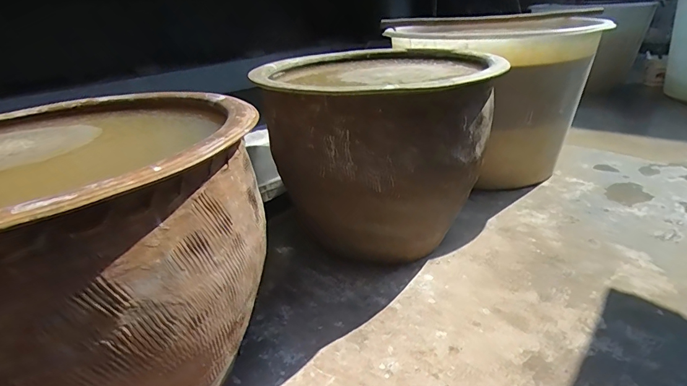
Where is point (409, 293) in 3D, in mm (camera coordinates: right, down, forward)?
(238, 362, 1461)

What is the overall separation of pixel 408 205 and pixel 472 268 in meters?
0.468

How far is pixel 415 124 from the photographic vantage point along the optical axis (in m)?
1.151

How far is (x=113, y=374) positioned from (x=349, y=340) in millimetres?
742

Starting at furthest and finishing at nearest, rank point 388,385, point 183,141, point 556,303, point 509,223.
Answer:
point 509,223, point 556,303, point 388,385, point 183,141

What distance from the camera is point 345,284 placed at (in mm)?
1538

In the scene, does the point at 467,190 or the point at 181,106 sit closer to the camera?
the point at 181,106

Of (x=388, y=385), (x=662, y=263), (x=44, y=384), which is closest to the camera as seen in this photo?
(x=44, y=384)

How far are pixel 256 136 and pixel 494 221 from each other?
1188 millimetres

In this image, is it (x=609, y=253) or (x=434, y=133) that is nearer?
(x=434, y=133)

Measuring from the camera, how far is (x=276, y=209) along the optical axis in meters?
1.982

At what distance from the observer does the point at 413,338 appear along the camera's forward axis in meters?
1.260

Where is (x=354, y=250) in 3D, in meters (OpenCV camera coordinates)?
(0.043, 0.220, 1.539)

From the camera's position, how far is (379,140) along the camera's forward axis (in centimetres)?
117.7

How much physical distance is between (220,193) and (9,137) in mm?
534

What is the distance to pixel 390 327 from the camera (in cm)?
131.2

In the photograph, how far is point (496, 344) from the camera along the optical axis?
1228 mm

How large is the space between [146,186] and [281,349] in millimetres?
838

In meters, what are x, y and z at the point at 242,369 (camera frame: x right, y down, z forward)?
(-0.296, 0.516, 1.184)

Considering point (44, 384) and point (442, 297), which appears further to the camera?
point (442, 297)

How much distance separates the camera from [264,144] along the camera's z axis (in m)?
1.875

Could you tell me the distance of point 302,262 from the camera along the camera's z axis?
168.2 centimetres

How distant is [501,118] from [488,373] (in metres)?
1.226
